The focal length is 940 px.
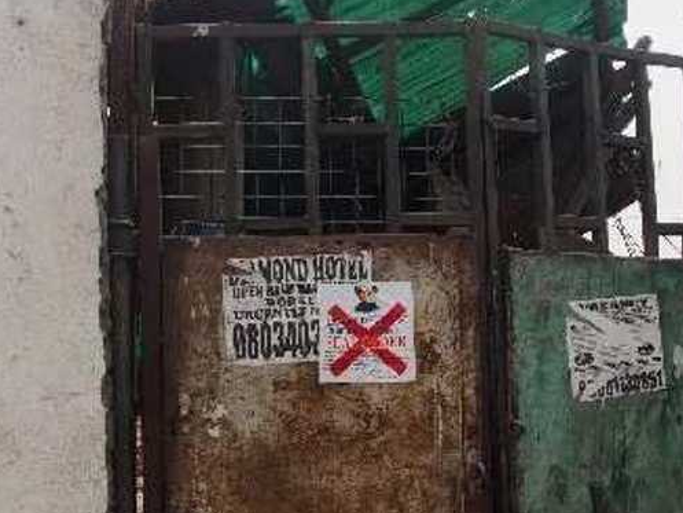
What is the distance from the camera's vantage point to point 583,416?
9.69ft

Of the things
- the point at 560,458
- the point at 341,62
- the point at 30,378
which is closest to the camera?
the point at 30,378

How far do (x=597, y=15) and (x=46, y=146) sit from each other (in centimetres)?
298

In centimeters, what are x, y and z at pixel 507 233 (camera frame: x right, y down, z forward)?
(69, -9, 404)

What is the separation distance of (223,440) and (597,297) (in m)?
1.28

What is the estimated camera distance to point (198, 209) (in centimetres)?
352

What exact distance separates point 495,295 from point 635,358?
582mm

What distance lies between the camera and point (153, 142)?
2666 mm

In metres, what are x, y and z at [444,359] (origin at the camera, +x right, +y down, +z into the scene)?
(0.30, 0.31, 2.77)

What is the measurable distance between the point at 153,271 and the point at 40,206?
0.35 metres

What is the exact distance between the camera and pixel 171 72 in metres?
3.69

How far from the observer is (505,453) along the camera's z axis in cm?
278

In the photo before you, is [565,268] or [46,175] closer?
[46,175]

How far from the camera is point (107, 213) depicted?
258cm

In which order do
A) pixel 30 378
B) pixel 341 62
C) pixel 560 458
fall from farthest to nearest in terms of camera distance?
pixel 341 62
pixel 560 458
pixel 30 378

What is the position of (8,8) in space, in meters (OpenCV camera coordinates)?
(-0.91, -0.68, 2.57)

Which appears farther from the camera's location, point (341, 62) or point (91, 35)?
point (341, 62)

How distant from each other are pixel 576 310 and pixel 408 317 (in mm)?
583

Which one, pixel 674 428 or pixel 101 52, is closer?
pixel 101 52

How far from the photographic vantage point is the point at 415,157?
15.1 ft

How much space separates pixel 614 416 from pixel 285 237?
120 cm

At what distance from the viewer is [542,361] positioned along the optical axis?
290 cm

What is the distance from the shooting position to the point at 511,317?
2.86 metres
